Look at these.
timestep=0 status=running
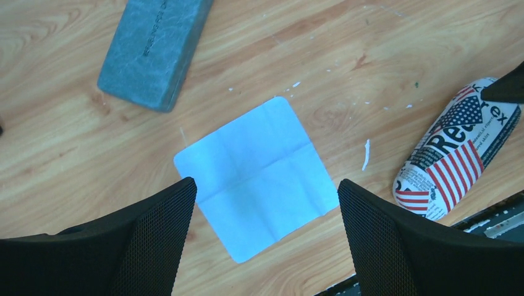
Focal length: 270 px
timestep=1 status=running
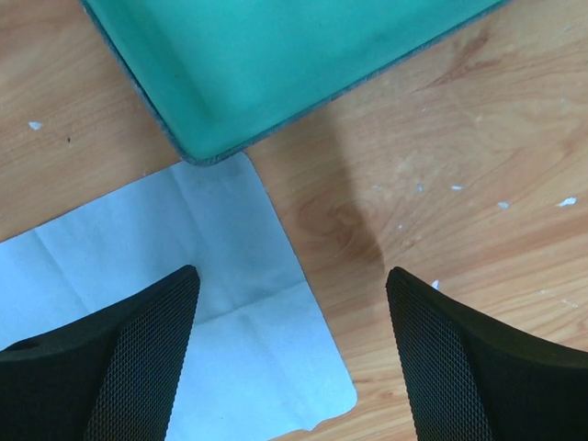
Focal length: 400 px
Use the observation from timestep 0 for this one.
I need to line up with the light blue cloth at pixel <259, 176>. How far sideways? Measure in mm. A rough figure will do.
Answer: 8 millimetres left
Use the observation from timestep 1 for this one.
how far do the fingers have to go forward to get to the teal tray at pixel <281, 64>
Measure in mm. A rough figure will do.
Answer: 38 millimetres
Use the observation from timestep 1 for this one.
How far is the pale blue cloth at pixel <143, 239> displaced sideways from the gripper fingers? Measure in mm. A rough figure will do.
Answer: 54 millimetres left
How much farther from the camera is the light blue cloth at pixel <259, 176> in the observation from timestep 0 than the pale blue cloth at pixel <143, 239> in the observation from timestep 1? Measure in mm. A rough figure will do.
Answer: 137 millimetres
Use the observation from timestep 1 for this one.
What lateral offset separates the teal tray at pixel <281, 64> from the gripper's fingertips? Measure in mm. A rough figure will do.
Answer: 3 millimetres left
